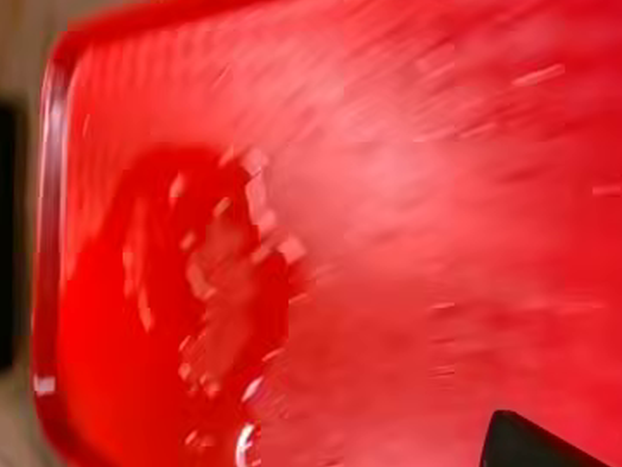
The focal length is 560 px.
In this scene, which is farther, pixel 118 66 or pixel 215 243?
pixel 118 66

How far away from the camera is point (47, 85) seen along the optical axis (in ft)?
1.25

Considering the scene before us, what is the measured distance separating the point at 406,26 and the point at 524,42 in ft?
0.14

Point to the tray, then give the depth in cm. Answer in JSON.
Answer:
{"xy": [510, 180], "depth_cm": 19.4}

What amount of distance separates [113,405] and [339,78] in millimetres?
254

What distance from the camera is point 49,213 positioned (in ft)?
1.31

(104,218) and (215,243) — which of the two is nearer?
(215,243)

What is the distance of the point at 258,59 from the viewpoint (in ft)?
0.86

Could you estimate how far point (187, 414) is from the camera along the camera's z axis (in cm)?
30.2

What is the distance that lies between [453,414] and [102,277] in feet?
0.80

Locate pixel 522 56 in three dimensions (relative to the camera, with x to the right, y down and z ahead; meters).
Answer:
(0.067, -0.057, 0.191)

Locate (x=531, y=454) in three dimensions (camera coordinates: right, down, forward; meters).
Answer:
(0.031, 0.032, 0.086)

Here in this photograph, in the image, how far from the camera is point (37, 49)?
0.42 m

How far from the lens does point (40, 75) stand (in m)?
0.42

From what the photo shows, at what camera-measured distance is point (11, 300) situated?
0.46 m

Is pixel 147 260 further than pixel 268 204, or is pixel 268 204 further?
pixel 147 260

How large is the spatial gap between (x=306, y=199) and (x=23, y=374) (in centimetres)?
34.1

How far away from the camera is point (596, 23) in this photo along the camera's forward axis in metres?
0.18
